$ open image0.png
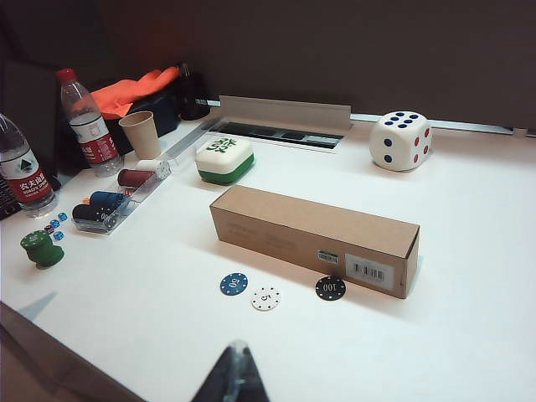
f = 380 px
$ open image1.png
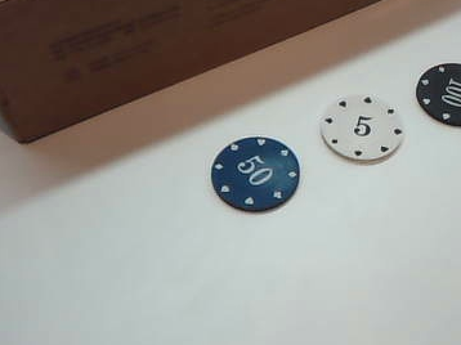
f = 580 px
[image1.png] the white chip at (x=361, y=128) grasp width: 3.8 cm
